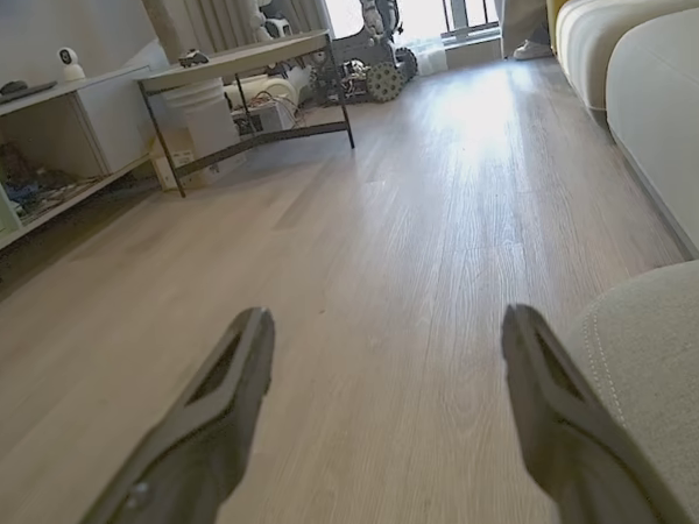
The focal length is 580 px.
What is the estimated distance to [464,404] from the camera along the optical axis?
83.3 cm

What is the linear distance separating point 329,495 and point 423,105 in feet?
7.362

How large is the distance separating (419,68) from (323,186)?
183.3 centimetres

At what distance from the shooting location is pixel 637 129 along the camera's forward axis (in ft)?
3.671

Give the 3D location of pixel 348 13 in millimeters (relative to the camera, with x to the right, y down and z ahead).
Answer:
(-2, -1509, 3421)

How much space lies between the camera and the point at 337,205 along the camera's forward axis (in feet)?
5.709

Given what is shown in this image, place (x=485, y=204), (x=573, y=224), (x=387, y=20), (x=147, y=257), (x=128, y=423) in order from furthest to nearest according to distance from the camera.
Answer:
1. (x=387, y=20)
2. (x=147, y=257)
3. (x=485, y=204)
4. (x=573, y=224)
5. (x=128, y=423)

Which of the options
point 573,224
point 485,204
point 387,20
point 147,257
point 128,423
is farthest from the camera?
point 387,20

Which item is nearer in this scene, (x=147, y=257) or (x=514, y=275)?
(x=514, y=275)

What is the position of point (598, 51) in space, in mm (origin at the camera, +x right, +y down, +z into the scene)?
(685, -579, 1521)

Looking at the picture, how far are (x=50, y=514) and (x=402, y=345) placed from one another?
579mm

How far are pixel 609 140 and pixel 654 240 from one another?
64.1 centimetres

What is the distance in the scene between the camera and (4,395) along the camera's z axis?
1.224 m

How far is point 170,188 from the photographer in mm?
2382

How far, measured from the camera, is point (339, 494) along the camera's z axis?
0.751 metres

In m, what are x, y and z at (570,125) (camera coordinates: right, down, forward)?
(0.736, -0.456, 1.861)

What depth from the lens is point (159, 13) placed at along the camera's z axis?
270.9 cm

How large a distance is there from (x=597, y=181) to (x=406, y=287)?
0.603m

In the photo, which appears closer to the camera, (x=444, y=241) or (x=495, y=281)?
(x=495, y=281)

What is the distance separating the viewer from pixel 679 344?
0.332 metres

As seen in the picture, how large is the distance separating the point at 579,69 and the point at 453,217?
2.279ft

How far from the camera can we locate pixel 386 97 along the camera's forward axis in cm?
306.5

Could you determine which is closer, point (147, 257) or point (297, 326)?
point (297, 326)
